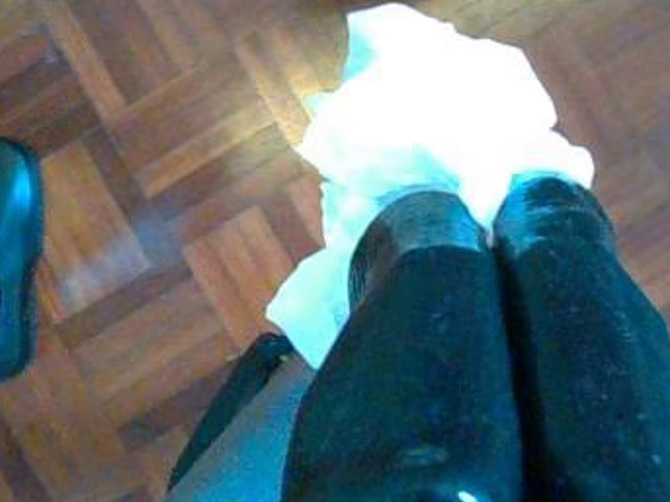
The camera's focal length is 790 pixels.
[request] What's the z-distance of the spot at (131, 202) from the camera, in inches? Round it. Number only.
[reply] 28
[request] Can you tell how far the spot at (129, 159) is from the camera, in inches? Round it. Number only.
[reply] 28
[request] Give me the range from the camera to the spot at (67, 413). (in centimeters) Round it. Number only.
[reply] 74
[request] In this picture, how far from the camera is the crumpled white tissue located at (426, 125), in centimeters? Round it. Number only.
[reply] 9
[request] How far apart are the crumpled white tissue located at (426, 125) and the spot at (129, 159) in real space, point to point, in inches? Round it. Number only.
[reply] 25
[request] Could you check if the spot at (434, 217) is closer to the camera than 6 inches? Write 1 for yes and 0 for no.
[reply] 1
